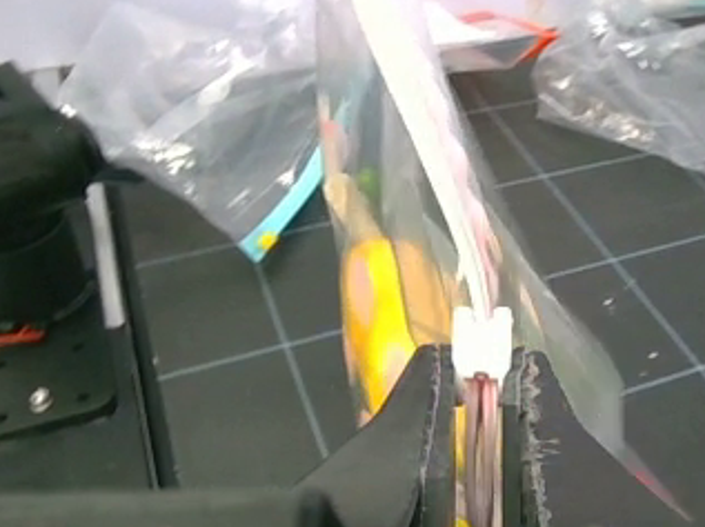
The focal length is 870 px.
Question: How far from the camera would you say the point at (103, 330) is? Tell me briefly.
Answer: Maybe 52.4 cm.

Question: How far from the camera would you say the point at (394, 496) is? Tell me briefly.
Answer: Maybe 8.4 cm.

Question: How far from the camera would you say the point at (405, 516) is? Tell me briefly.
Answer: Maybe 7.8 cm.

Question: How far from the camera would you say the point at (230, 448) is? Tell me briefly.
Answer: Maybe 46.2 cm.

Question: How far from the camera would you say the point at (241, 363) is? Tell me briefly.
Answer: Maybe 50.8 cm.

